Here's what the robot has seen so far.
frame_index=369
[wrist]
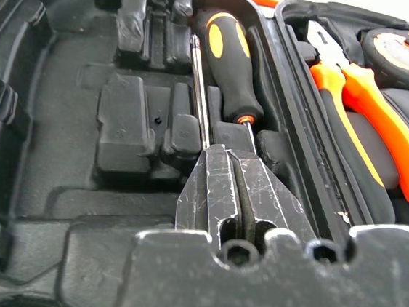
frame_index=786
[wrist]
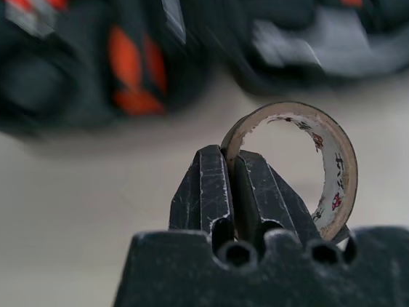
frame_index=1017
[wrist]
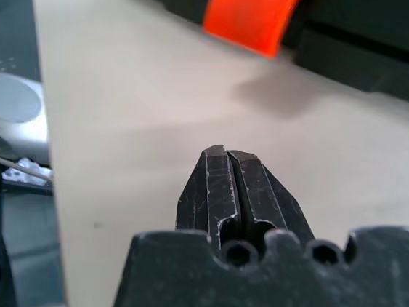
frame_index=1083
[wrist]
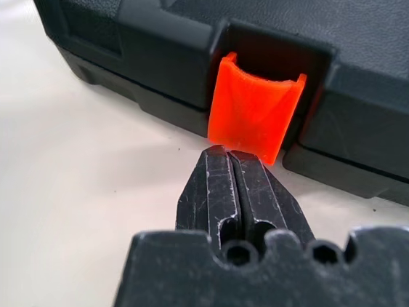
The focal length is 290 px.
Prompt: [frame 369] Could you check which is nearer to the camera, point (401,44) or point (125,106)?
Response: point (125,106)

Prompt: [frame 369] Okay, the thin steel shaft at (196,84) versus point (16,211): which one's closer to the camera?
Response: point (16,211)

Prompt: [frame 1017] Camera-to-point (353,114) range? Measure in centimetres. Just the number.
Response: 13.6

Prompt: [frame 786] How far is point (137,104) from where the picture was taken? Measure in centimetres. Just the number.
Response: 16.5

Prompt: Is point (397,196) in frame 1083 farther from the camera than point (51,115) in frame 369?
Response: no

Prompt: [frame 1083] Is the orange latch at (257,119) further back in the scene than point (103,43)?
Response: no

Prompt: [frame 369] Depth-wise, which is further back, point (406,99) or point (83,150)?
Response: point (406,99)

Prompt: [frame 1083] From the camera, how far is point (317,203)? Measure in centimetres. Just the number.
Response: 12.1

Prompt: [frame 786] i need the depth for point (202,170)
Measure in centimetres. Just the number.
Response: 8.2

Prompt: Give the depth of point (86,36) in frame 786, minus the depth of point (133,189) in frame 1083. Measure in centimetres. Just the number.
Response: 4.5

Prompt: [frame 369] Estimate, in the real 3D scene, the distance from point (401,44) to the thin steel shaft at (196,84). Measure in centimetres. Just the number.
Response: 15.9

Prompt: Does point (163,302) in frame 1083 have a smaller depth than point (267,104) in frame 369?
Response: yes

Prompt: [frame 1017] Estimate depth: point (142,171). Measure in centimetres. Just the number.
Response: 12.2

